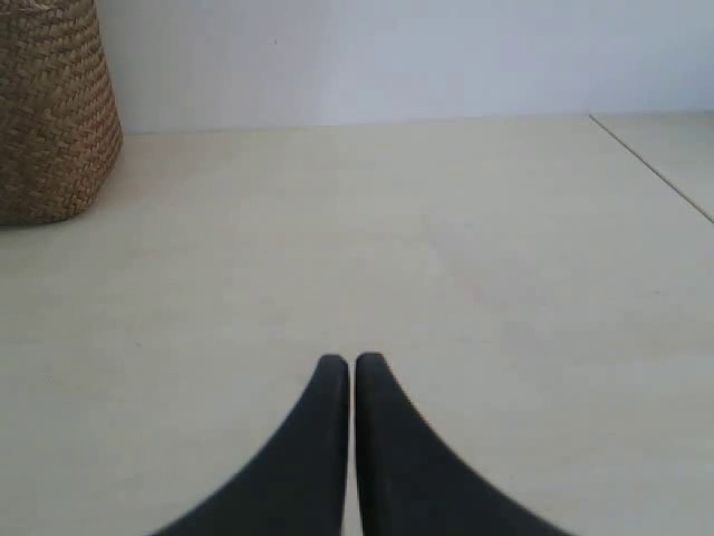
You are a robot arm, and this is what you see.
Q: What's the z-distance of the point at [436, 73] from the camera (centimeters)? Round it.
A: 64 cm
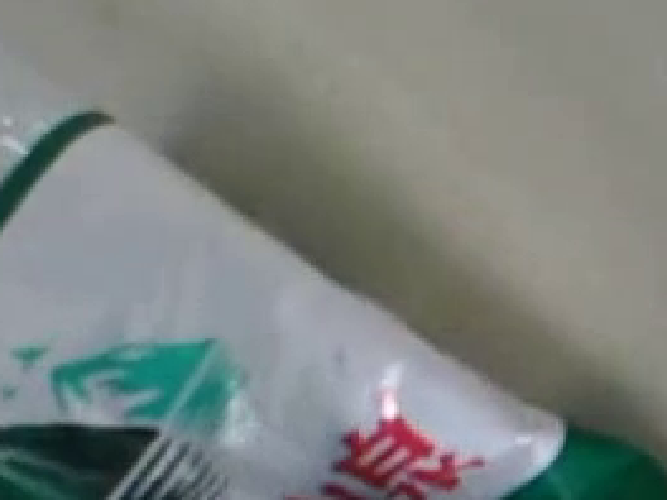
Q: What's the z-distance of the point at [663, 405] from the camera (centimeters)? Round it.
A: 10 cm
